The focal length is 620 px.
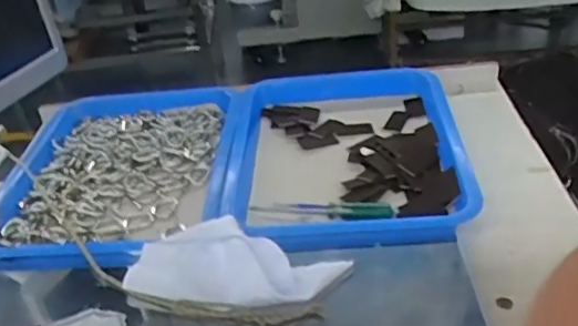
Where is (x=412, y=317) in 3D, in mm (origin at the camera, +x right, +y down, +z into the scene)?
(86, 108, 430)

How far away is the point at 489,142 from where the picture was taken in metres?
0.613

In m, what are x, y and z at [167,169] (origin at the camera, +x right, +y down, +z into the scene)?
(-0.126, 0.006, 0.641)

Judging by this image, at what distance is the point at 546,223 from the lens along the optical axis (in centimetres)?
53.2

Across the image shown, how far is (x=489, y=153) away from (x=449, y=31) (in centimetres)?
201.6

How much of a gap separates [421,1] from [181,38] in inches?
46.94

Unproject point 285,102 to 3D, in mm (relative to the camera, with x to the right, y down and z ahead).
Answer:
(-5, -70, 718)

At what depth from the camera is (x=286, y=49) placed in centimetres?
259.8

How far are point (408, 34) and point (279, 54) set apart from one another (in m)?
0.537

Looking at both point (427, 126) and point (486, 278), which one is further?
point (427, 126)

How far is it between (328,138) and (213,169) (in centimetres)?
13.1

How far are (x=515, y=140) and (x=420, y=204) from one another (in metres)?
0.153

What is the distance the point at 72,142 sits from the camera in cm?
68.4

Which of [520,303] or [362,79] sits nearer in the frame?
[520,303]

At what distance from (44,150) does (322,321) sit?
39.0 centimetres

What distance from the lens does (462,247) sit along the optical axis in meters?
0.493

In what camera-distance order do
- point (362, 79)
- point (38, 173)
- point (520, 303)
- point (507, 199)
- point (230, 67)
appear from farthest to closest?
1. point (230, 67)
2. point (362, 79)
3. point (38, 173)
4. point (507, 199)
5. point (520, 303)

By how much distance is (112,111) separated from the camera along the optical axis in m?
0.734

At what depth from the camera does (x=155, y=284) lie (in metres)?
0.463

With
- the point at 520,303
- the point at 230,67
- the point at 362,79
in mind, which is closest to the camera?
the point at 520,303

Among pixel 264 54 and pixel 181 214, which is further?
pixel 264 54

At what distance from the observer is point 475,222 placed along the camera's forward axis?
0.511m

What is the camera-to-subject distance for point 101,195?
0.606 meters
